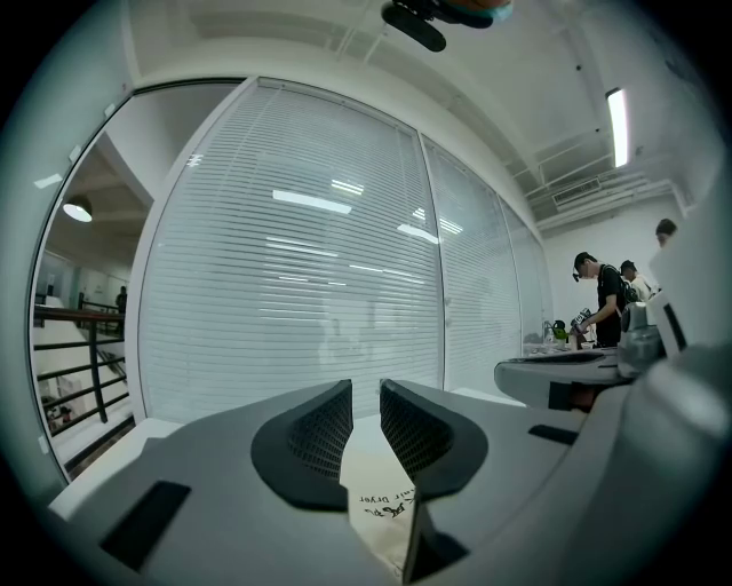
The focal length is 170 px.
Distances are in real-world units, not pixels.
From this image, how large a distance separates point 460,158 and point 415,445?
1.86 meters

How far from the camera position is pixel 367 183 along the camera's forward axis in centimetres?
66.1

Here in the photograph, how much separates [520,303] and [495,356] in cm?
73.4

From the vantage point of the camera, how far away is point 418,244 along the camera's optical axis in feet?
2.38

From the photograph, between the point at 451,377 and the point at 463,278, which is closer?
the point at 451,377

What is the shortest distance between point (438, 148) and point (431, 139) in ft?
0.30

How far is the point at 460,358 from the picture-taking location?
745mm

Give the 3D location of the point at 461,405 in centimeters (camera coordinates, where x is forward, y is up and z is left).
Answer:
(6.3, -5.0, -4.3)

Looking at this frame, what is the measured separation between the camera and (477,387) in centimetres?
78.9

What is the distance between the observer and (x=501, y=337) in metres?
0.98

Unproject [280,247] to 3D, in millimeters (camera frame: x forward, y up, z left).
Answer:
(476, 140, 250)

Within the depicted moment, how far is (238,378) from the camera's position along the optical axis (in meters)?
0.37

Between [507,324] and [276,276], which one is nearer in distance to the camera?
[276,276]

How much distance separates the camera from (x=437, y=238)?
2.607ft

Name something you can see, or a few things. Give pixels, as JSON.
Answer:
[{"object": "bag", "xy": [382, 492]}, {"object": "person", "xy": [607, 291]}]

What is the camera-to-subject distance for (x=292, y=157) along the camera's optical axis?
53.0 cm

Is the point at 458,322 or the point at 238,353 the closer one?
the point at 238,353

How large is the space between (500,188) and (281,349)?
2634 mm
